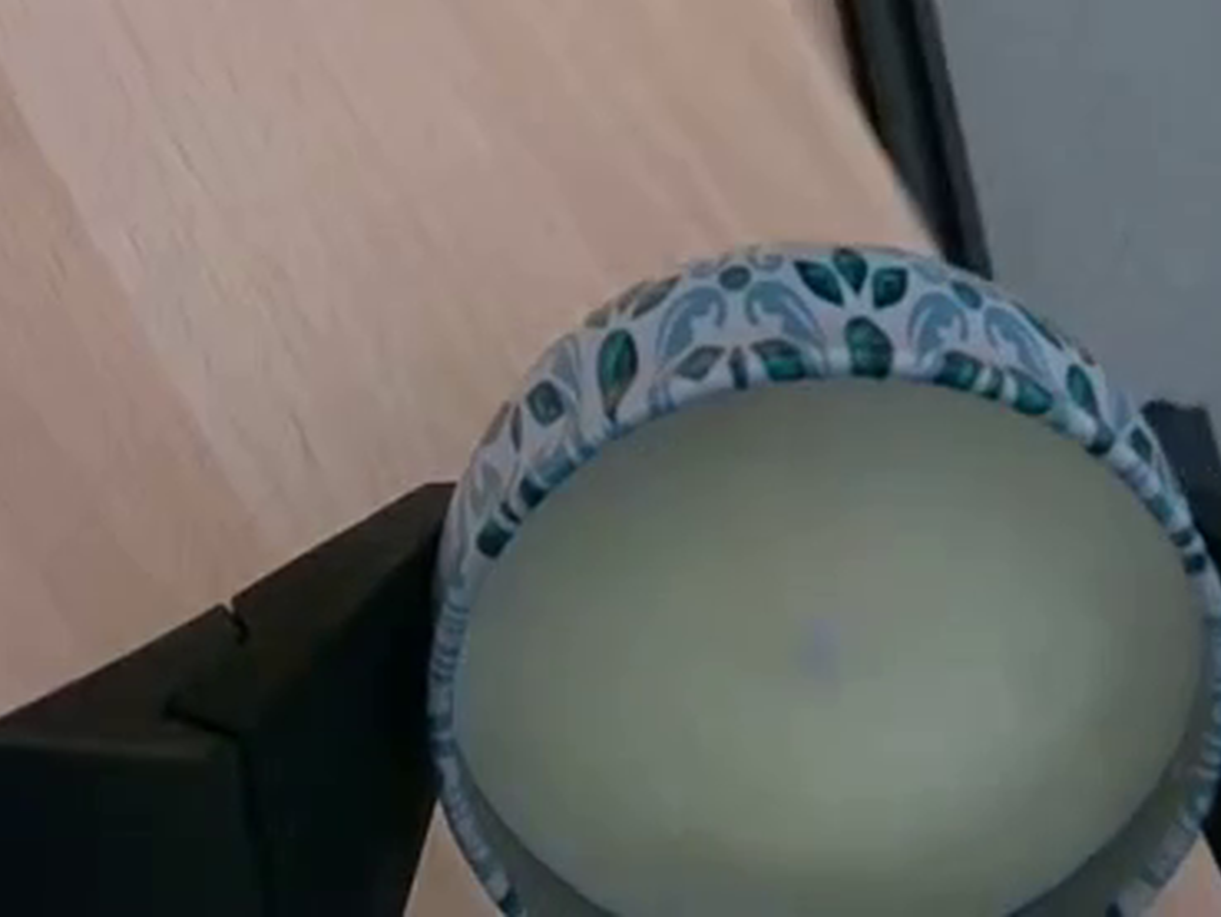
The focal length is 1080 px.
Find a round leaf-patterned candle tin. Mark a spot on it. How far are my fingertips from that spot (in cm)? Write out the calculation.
Where the fingertips would meet: pixel (791, 517), depth ~ 10.9 cm
Round leaf-patterned candle tin: pixel (832, 620), depth ~ 9.1 cm
Forward = object depth - fingertip depth = 9.1 - 10.9 = -1.8 cm
Right of the fingertips ~ 0.2 cm
Down from the fingertips ~ 0.6 cm
Distance = sqrt(forward**2 + right**2 + down**2) = sqrt((-1.8)**2 + 0.2**2 + 0.6**2) = 1.9 cm
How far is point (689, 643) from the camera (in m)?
0.09
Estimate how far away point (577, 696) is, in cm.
9.0
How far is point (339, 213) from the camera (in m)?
0.13
